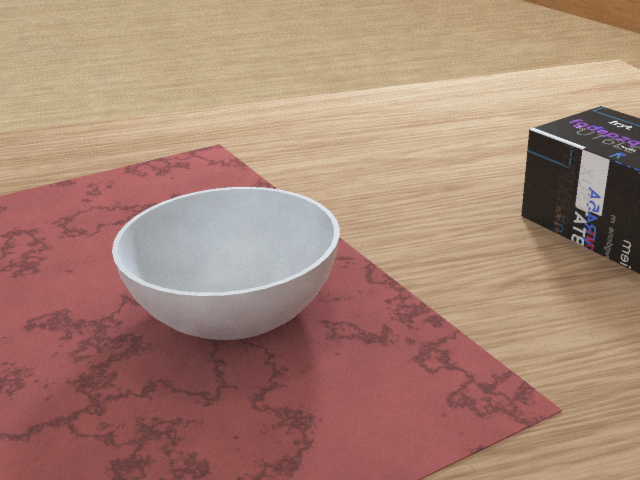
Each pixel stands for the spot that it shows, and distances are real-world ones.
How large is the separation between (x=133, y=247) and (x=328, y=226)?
0.117m

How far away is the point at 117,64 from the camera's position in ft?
10.563

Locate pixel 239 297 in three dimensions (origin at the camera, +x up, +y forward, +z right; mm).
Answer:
(-29, 406, -41)

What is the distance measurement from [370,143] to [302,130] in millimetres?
73

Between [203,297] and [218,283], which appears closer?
[203,297]

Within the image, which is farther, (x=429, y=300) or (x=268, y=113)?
(x=268, y=113)

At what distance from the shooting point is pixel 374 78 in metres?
2.928

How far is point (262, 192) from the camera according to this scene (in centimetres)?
51.3

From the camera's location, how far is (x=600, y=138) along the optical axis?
0.527 meters

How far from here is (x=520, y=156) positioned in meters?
0.677

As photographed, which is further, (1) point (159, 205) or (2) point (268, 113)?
(2) point (268, 113)

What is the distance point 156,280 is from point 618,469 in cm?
27.7

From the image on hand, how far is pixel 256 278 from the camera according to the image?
20.00 inches

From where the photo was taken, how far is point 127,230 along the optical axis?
472 millimetres

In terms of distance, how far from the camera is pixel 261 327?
0.431m

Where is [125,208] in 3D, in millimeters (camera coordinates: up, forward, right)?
(24, 616, -150)

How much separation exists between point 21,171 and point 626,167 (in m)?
0.490
